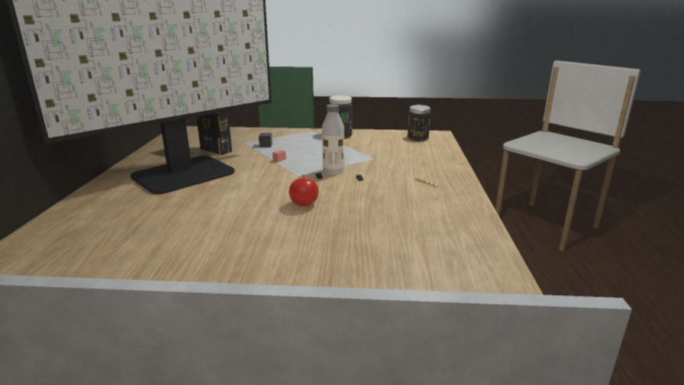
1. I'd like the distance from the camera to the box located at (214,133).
1306 mm
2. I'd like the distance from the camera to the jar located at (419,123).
1418 mm
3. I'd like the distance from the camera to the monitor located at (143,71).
1030 mm
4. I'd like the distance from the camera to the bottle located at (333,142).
1141 mm
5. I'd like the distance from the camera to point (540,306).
498 mm
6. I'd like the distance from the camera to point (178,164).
1163 mm
